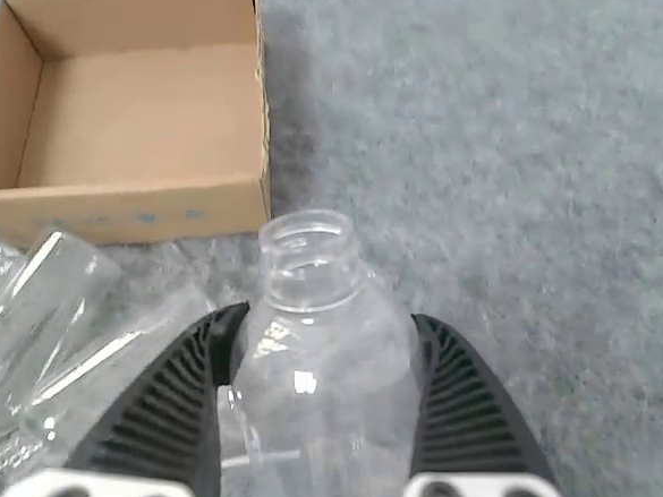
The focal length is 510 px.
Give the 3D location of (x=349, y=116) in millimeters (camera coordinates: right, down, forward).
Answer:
(12, -87, 332)

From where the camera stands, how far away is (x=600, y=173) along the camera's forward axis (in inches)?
12.17

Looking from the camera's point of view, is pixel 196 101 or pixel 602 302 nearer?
pixel 602 302

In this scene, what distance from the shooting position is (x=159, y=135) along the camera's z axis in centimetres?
32.7

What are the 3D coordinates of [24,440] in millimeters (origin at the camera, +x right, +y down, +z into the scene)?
(-144, 90, 241)

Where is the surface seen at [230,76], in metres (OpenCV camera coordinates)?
(-0.068, -0.117, 0.346)

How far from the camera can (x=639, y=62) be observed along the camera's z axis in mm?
351

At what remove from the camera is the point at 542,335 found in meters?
0.263

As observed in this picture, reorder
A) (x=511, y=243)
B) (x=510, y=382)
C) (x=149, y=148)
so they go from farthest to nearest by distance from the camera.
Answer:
(x=149, y=148) → (x=511, y=243) → (x=510, y=382)

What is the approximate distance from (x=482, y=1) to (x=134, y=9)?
24.7 centimetres

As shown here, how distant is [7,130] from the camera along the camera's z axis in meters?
0.307

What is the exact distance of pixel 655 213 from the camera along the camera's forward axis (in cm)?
29.6

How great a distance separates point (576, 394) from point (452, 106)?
7.45 inches

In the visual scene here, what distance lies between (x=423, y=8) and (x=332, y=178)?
6.62 inches

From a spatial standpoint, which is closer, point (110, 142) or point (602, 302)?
point (602, 302)

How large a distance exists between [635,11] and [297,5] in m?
0.251

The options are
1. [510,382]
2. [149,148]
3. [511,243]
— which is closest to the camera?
[510,382]

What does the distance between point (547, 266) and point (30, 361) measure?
0.274 meters

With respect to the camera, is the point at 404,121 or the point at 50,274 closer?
the point at 50,274

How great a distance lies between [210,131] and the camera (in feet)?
1.073

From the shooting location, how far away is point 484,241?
0.947 ft

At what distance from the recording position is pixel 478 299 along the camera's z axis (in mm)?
272

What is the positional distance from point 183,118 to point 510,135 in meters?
0.211
